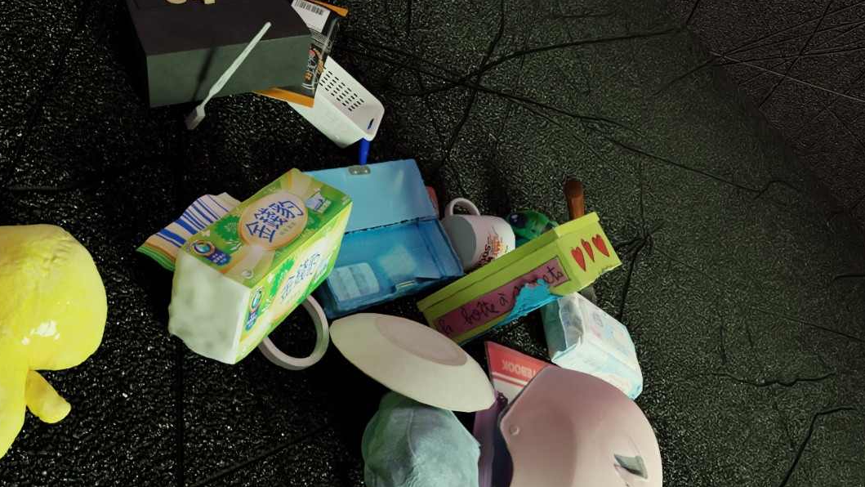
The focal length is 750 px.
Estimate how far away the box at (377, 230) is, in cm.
91.2
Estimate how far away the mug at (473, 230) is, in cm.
102.5
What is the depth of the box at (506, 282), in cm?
90.8
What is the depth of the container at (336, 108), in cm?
97.6
